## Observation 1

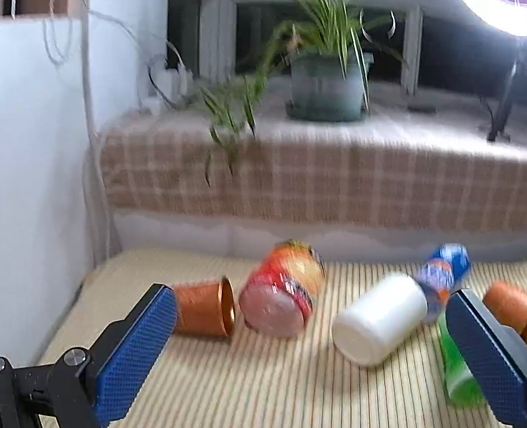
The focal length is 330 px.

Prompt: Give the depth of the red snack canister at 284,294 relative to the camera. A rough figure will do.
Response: I'd say 333 millimetres.

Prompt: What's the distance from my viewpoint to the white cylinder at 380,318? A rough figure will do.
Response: Roughly 300 millimetres from the viewpoint.

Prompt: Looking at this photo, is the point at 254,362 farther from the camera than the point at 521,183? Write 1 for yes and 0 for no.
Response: 0

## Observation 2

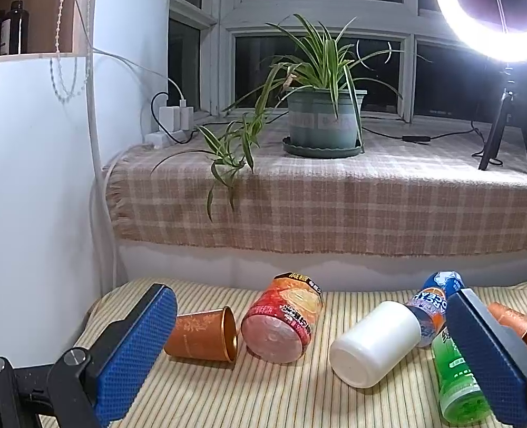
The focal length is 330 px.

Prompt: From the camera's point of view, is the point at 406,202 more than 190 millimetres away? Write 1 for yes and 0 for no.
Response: 1

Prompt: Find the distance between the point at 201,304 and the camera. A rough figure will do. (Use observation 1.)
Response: The camera is 343 millimetres from the point at 201,304.

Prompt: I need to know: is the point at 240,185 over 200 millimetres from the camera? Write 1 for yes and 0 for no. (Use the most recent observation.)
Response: 1

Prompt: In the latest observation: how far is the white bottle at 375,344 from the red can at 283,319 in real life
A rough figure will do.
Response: Roughly 104 millimetres in a straight line.

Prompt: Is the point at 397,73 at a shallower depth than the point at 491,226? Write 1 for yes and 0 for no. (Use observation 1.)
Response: 0

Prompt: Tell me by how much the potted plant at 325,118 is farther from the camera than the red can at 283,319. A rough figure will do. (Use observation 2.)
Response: 171 millimetres more distance.

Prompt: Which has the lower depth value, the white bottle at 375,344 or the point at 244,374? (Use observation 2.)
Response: The white bottle at 375,344, it seems.

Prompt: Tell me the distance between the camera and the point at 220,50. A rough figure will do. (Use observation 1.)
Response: 1050 millimetres.

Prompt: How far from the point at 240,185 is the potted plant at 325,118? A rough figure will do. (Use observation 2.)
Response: Around 182 millimetres, point to point.

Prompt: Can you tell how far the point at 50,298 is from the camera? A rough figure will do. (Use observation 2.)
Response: Depth: 403 millimetres.

